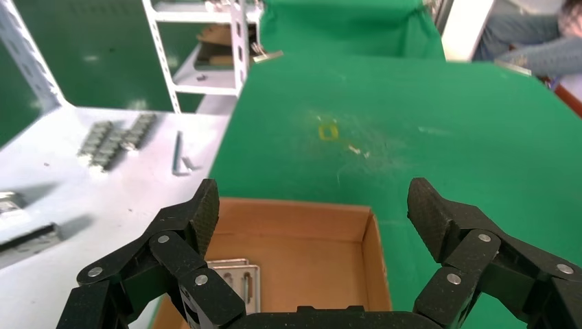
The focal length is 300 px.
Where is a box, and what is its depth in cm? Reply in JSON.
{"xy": [309, 241], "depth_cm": 33.1}
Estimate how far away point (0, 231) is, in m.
0.47
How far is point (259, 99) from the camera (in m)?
0.55
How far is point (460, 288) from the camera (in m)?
0.08
